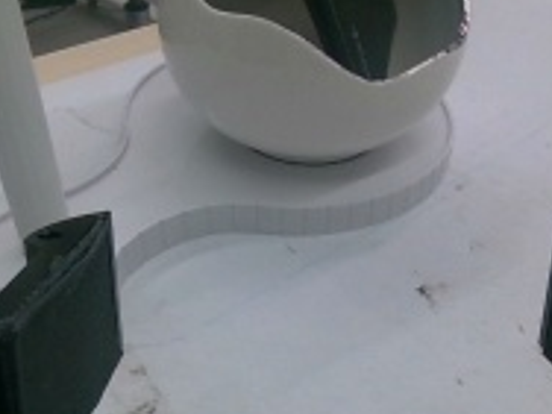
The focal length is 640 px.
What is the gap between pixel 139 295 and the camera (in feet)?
0.811

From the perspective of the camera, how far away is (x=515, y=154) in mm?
334

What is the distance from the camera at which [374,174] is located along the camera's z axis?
29.3 centimetres

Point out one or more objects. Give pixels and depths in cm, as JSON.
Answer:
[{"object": "white egg-shaped bowl", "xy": [315, 57], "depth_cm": 23.3}]

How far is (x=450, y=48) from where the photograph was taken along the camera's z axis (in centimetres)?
26.3

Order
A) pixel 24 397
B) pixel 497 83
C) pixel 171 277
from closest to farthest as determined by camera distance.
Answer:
pixel 24 397
pixel 171 277
pixel 497 83

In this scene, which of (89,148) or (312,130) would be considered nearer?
(312,130)

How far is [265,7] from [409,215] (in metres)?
0.111

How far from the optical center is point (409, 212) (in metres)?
0.293

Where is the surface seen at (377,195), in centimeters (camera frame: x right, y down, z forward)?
(4.5, -0.5, 28.2)

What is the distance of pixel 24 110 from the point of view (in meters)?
0.208

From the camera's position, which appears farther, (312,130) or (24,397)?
(312,130)

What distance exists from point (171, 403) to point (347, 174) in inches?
5.27

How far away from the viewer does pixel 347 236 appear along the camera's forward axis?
27.8 cm

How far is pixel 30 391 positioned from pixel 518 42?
0.438 metres

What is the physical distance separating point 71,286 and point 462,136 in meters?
0.294

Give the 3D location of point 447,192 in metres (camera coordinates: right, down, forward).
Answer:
(0.082, -0.007, 0.306)

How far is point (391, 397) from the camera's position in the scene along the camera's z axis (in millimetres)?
214
